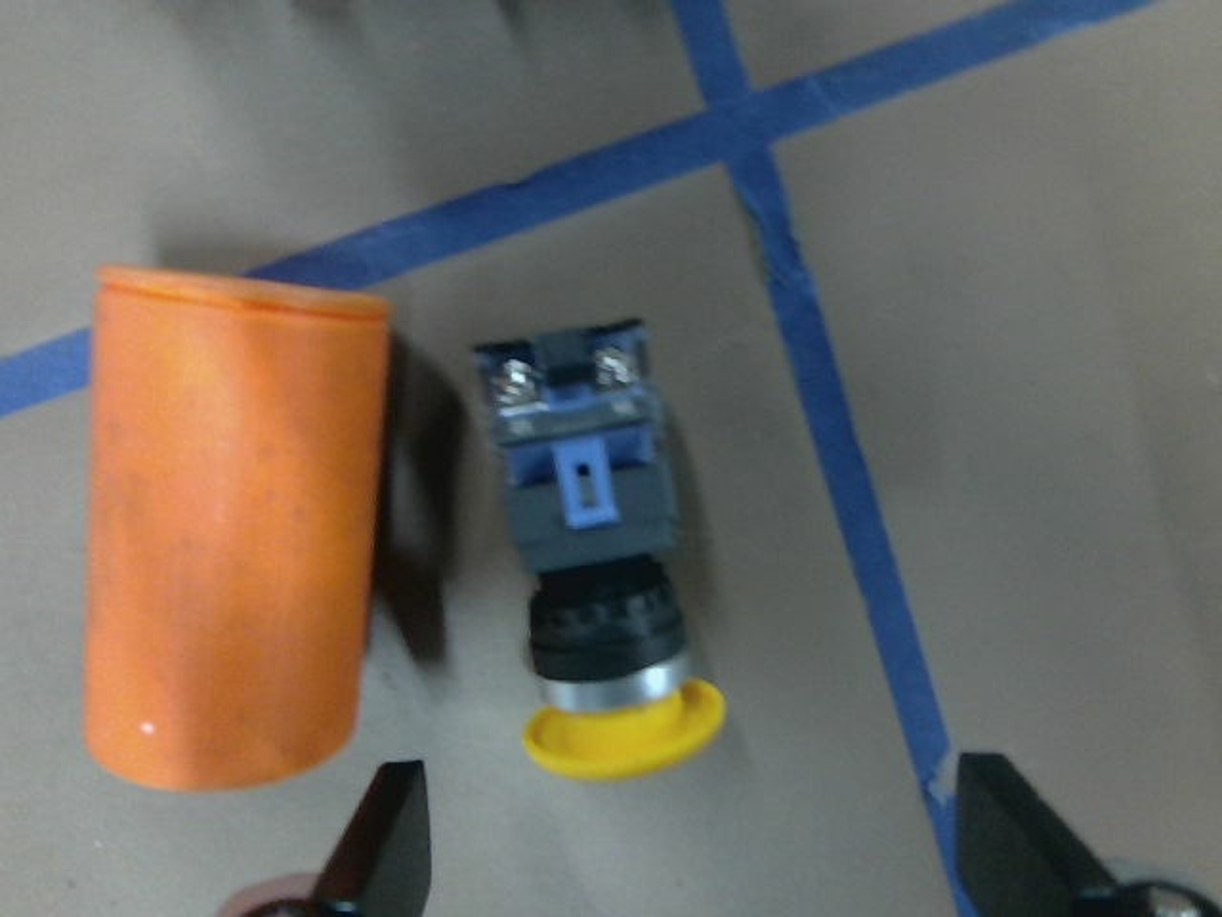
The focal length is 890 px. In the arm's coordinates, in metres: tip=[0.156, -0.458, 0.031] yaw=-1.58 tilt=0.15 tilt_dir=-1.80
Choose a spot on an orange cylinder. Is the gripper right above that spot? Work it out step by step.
Orange cylinder: at (239, 390)
Spot straight below the gripper: (680, 768)
Gap right in the picture ~ -0.070 m
Gap up in the picture ~ 0.073 m
Picture right, in the arm's axes = (cos(yaw), sin(yaw)) = (cos(-1.58), sin(-1.58)) = (-0.009, -1.000)
Picture up, in the arm's axes = (-sin(yaw), cos(yaw)) = (1.000, -0.009)
Move = gap right * picture right + gap up * picture up = -0.070 * (-0.009, -1.000) + 0.073 * (1.000, -0.009) = (0.074, 0.069) m
New position = tip + move = (0.156, -0.458) + (0.074, 0.069) = (0.230, -0.389) m
Length of the move = sqrt(0.074**2 + 0.069**2) = 0.101 m
Lined up (within 0.02 m)? 0.101 >= 0.02, so no
